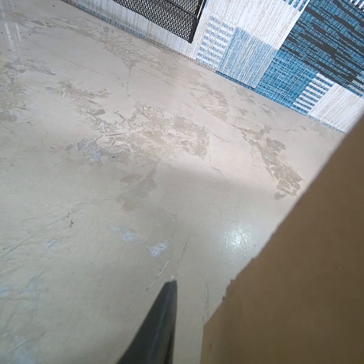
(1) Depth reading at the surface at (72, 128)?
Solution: 299 mm
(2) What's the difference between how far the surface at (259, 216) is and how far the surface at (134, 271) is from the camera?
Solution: 99 mm
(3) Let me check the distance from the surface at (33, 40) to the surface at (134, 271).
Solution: 393 mm
